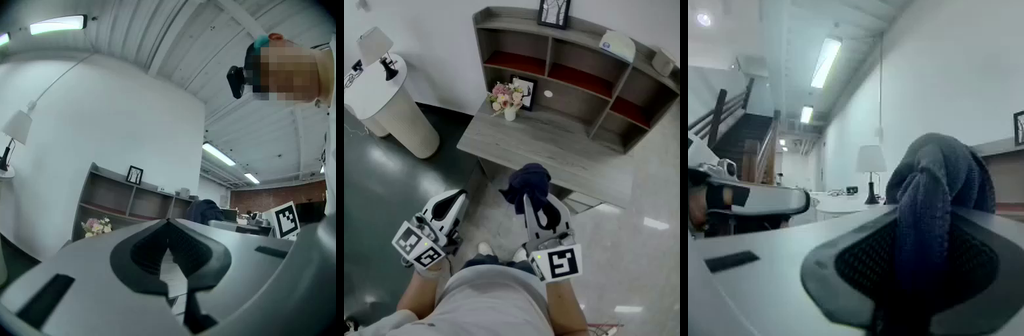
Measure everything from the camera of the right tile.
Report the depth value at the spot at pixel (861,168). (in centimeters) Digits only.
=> 117.6
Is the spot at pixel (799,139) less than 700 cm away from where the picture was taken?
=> Yes
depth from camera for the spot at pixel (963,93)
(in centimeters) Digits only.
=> 74.0
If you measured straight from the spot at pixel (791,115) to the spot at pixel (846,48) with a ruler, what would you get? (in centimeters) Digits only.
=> 255.1
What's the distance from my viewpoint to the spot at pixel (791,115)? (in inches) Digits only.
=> 170.5
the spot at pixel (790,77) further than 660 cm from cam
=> No
